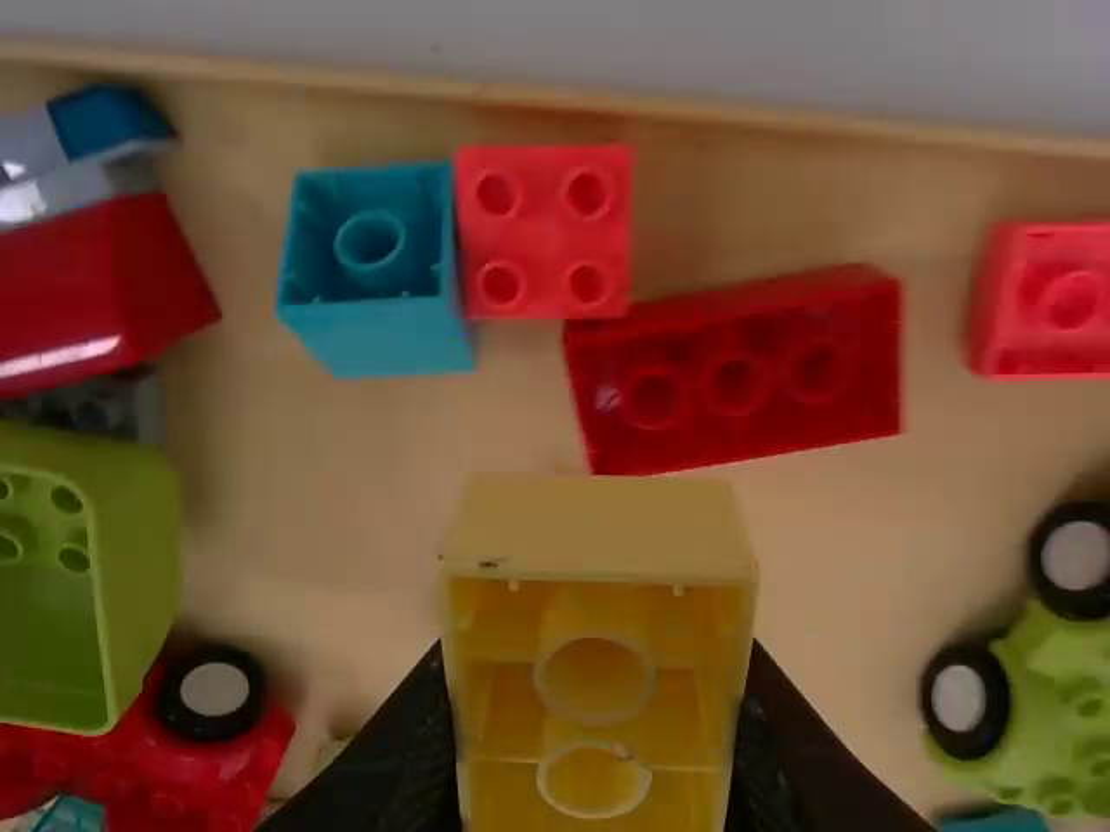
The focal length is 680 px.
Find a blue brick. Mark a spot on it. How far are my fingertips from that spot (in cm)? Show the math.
Where the fingertips would meet: at (573, 668), depth: about 9.5 cm
Blue brick: at (368, 290), depth: about 13.2 cm
Forward = object depth - fingertip depth = 13.2 - 9.5 = 3.7 cm
Right of the fingertips: about -4.0 cm
Down from the fingertips: about -6.0 cm
Straight-line distance = sqrt(forward^2 + right^2 + down^2) = sqrt(3.7^2 + (-4.0)^2 + (-6.0)^2) = 8.1 cm
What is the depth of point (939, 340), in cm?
15.5
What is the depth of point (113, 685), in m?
0.143
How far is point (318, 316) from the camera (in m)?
0.125
